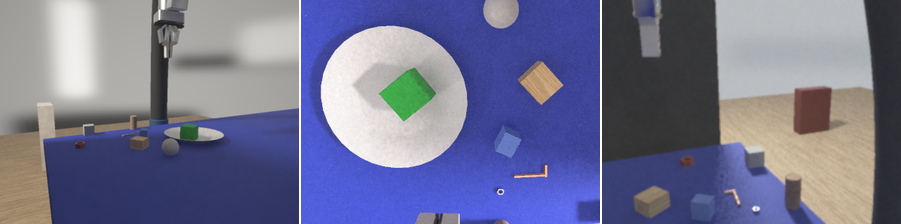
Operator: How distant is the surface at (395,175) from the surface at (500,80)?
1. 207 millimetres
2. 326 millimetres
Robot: 1.
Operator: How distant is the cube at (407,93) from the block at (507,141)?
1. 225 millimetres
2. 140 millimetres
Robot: 2.
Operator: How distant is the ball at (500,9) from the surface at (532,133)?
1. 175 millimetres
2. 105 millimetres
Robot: 1.
